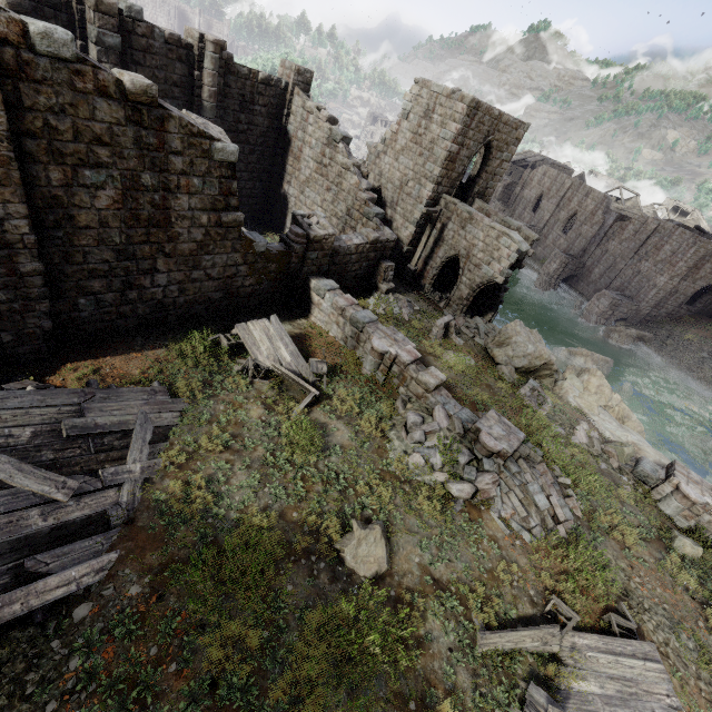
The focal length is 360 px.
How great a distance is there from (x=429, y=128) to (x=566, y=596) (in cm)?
2110

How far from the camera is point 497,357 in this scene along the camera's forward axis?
16266mm

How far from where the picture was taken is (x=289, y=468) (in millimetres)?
8859

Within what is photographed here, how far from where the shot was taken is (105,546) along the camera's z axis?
648 cm

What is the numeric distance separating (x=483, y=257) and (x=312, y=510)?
53.6 feet

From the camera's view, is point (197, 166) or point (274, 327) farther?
point (274, 327)

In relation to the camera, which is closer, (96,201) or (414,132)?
(96,201)

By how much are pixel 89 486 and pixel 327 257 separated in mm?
11089

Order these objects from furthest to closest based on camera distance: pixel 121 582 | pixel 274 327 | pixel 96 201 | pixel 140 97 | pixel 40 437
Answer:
pixel 274 327, pixel 96 201, pixel 140 97, pixel 40 437, pixel 121 582

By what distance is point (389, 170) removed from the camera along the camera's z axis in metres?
22.0

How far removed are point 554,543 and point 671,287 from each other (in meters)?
36.5

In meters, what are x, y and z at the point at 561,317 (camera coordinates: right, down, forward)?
(20.56, -3.84, 35.66)

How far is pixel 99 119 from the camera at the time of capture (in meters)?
7.59

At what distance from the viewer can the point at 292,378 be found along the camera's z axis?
11.0m

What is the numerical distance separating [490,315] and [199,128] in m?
19.2

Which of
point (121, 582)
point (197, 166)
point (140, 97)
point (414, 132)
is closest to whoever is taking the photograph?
point (121, 582)

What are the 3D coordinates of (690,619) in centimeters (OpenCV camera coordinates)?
(813, 640, 866)

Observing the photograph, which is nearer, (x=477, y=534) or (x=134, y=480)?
(x=134, y=480)

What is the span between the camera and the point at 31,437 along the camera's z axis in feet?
22.0

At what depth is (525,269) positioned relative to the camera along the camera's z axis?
45.9 m

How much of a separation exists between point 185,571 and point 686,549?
1337cm

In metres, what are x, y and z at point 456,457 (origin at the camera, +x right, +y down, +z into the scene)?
(2.92, 2.96, 10.34)

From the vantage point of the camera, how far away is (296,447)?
9.41 metres
